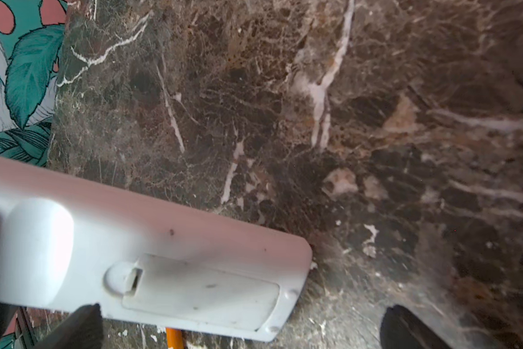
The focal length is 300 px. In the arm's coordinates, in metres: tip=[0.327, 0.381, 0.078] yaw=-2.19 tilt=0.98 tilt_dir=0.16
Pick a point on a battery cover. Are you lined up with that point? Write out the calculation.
Battery cover: at (204, 292)
Where the gripper would land if lowered vertically: (332, 283)
Gap right in the picture ~ -0.028 m
Gap up in the picture ~ 0.001 m
Picture right, in the arm's axes = (cos(yaw), sin(yaw)) = (cos(-2.19), sin(-2.19)) = (-0.580, -0.814)
Picture up, in the arm's axes = (-sin(yaw), cos(yaw)) = (0.814, -0.580)
Move = gap right * picture right + gap up * picture up = -0.028 * (-0.580, -0.814) + 0.001 * (0.814, -0.580) = (0.017, 0.022) m
New position = tip + move = (0.327, 0.381) + (0.017, 0.022) = (0.344, 0.403) m
Distance to move = sqrt(0.017**2 + 0.022**2) = 0.028 m
Lined up (within 0.02 m)? 0.028 >= 0.02, so no
